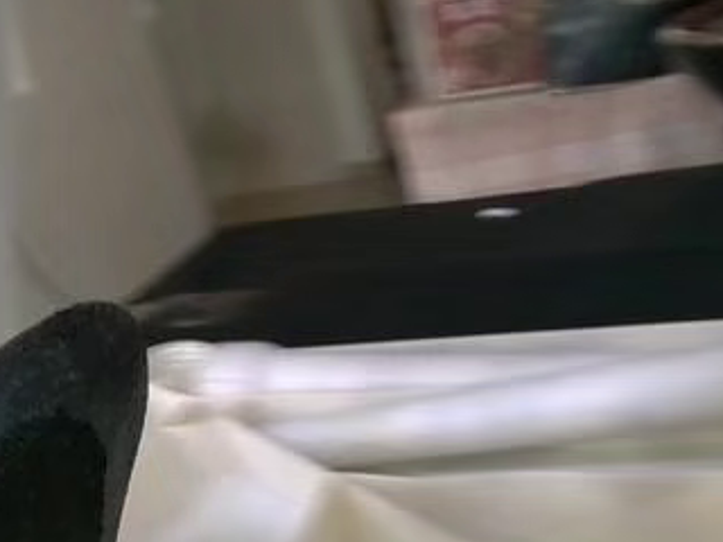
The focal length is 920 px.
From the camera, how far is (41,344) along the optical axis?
0.082 metres

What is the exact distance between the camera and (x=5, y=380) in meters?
0.075

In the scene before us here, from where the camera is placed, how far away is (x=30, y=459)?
0.234ft

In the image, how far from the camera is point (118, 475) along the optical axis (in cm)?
8.8

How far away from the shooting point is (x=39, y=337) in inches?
3.29

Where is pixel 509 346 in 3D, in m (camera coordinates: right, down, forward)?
(0.070, 0.036, 0.443)

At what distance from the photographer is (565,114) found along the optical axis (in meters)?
1.147

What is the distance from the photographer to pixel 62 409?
7.5cm

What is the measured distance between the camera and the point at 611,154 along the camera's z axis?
1146 millimetres

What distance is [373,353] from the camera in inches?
18.50
